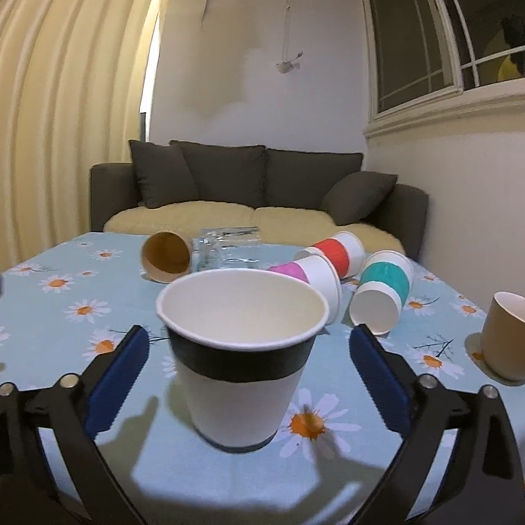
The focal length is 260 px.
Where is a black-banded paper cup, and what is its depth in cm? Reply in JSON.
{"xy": [242, 358], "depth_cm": 8.1}
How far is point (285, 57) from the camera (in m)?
1.214
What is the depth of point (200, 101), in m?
1.345
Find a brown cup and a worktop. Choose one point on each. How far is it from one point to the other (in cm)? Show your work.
Brown cup: at (166, 255), depth ≈ 34.7 cm
Worktop: at (91, 282), depth ≈ 30.5 cm
Offset across the image ≈ 10.8 cm
Depth offset = 34.7 - 30.5 = 4.2 cm
Straight-line distance = sqrt(offset across the image^2 + depth offset^2) = sqrt(10.8^2 + 4.2^2) = 11.6 cm
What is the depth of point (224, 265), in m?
0.363
